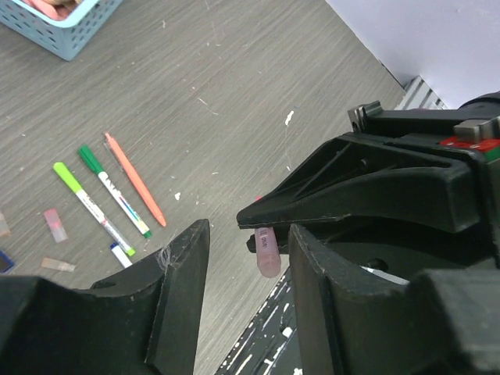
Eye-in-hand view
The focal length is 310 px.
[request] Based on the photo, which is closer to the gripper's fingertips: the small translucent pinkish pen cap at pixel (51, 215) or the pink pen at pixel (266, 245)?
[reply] pink pen
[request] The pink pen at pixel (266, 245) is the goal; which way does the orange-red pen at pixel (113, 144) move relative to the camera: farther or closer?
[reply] closer
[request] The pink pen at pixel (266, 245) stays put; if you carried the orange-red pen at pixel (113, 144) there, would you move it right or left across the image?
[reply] right
